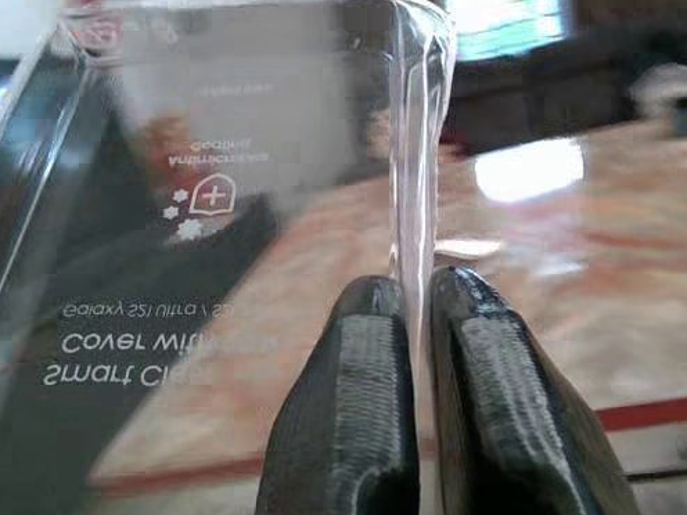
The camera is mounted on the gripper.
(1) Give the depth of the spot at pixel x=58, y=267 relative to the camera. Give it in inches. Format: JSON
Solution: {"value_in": 5.1}
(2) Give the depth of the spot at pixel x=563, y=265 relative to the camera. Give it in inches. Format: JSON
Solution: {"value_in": 20.0}
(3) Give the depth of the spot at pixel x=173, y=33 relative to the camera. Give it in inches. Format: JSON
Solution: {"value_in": 5.6}
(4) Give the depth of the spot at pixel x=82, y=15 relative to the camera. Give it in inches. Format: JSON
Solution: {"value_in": 5.5}
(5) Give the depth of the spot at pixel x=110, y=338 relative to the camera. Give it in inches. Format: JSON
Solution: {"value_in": 4.9}
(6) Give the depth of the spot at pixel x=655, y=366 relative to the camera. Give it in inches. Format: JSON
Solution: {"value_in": 13.4}
